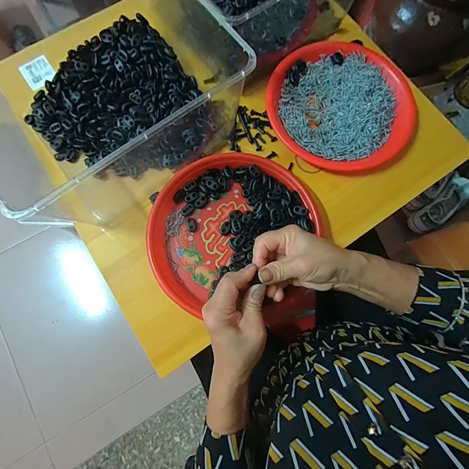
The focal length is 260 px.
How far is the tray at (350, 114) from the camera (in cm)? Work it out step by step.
Endpoints: (265, 108), (417, 108)
True size ≈ 24.2 cm
Apparent size = 417 - 265 = 152 px
Depth = focal length * true size / apparent size = 260 * 24.2 / 152 = 41.4 cm
